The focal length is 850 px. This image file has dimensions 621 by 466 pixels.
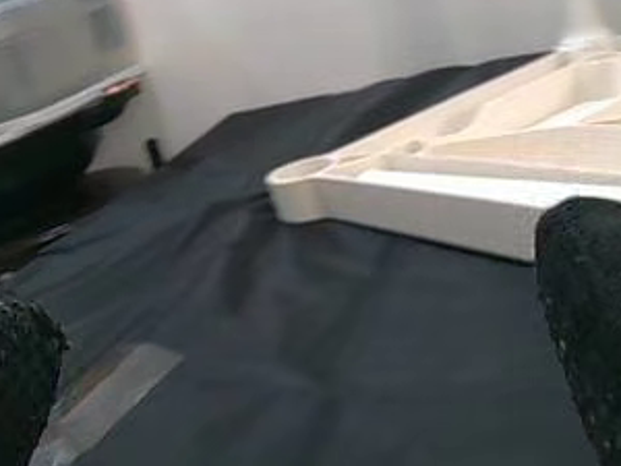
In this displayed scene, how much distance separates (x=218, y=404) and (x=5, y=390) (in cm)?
31.9

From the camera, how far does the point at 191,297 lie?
0.54 metres

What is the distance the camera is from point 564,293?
0.10 metres

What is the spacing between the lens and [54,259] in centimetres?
69.4

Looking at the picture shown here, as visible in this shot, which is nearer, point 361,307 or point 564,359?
point 564,359

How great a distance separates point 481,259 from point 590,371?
1.273ft

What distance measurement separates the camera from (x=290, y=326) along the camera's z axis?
1.501ft

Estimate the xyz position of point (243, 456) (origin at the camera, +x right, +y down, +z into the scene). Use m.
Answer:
(-0.028, 0.092, 0.350)

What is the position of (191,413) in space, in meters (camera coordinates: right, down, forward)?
(-0.056, 0.084, 0.396)

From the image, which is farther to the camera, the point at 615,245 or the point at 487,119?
the point at 487,119

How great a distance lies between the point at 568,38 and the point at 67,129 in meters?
0.55

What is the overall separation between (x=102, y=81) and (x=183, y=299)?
0.58 metres

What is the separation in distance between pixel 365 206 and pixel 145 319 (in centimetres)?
16.7

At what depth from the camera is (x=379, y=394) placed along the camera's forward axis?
1.210 ft

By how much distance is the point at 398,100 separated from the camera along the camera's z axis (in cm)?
89.7

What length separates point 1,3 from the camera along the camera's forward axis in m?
0.91

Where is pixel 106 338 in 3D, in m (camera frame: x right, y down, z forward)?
(-0.125, 0.064, 0.509)

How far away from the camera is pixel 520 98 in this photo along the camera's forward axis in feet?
2.41

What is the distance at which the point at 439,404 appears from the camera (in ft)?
1.15

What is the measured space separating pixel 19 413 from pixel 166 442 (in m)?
0.30

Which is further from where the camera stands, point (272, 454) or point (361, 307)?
point (361, 307)

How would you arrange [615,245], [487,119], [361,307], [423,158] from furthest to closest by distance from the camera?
[487,119]
[423,158]
[361,307]
[615,245]

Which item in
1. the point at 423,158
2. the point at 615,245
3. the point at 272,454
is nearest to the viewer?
the point at 615,245
